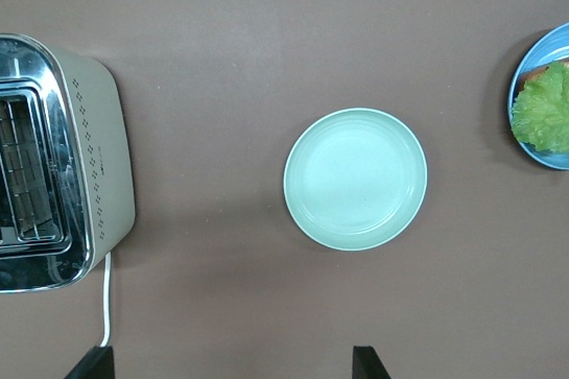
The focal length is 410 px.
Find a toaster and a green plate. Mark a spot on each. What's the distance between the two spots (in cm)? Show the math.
Toaster: at (22, 162), depth ≈ 39.9 cm
Green plate: at (355, 180), depth ≈ 57.3 cm
Gap in the image plane ≈ 37.1 cm
Depth gap = 57.3 - 39.9 = 17.4 cm
Total distance = √(gap in the image plane² + depth gap²) = √(37.1² + 17.4²) = 41.0 cm
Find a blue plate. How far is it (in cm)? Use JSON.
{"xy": [553, 44], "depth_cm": 53.9}
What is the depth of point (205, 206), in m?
0.579
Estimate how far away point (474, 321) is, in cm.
62.9
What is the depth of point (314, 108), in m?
0.555
